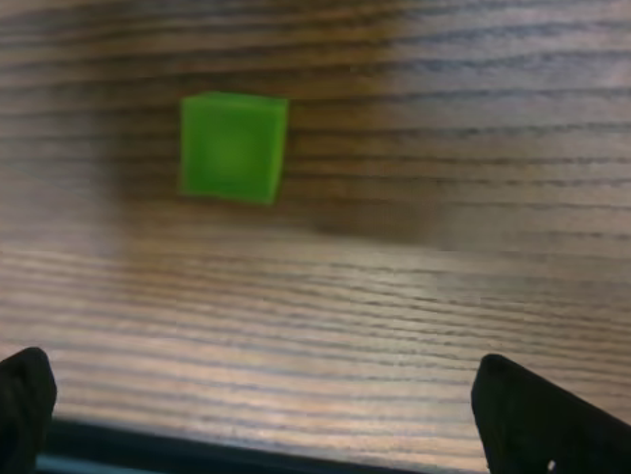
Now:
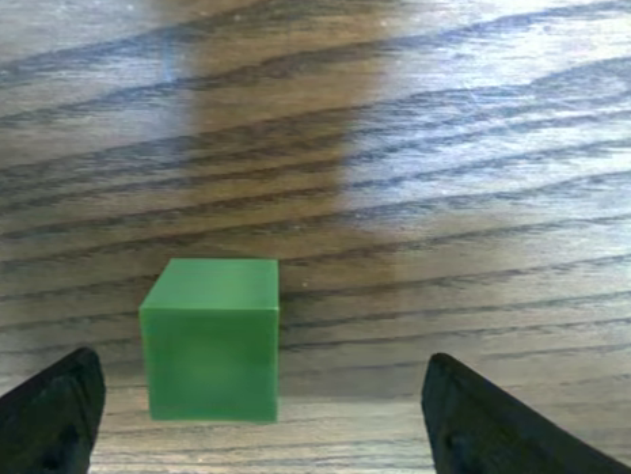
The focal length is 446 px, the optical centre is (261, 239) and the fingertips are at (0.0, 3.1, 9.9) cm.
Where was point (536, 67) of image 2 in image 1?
out of view
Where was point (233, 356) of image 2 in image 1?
[245, 146]
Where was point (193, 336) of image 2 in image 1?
[219, 126]
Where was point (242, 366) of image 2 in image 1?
[251, 154]
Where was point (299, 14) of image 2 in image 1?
out of view
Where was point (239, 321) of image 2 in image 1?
[252, 116]
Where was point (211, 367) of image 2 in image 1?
[229, 153]
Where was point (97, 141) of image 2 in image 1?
out of view
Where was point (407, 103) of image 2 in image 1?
out of view
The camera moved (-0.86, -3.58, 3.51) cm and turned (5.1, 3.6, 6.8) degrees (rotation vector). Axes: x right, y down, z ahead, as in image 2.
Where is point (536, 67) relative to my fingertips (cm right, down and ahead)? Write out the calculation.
Same point in image 1: out of view, so can't triangulate
Depth by eye ≈ 9.3 cm
Right of the camera = (x - centre x) · depth / focal length = (536 - 261) · 9.3 / 446 = 5.7 cm
Down from the camera = (y - centre y) · depth / focal length = (67 - 239) · 9.3 / 446 = -3.6 cm
Offset = (right, down, depth) - fingertips = (5.7, -3.6, 9.3) - (0.0, 3.1, 9.9) = (5.7, -6.7, -0.6) cm
Between the fingers? no
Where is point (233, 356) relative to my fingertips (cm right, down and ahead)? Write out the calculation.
Same point in image 1: (245, 146)
Lens distortion: small
With the camera's turn undone = (245, 146) rotated by (-5.1, -3.6, -6.8) degrees = (209, 191)
Disparity in y = 191 - 356 = -165 px
Pixels from centre = 191 - 239 = -48 px
Depth = (focal length · move down - pixels from centre · move ahead) / disparity = (446 · (-3.58) - (-48) · 3.51) / (-165) = (-1596.68 - (-168.48)) / (-165) = -1428.2 / (-165) = 8.7 cm
Right of the camera = (x - centre x) · depth / focal length = (233 - 261) · 8.7 / 446 = -0.5 cm
Down from the camera = (y - centre y) · depth / focal length = (356 - 239) · 8.7 / 446 = 2.3 cm
Offset = (right, down, depth) - fingertips = (-0.5, 2.3, 8.7) - (0.0, 3.1, 9.9) = (-0.5, -0.8, -1.2) cm
Between the fingers? maybe
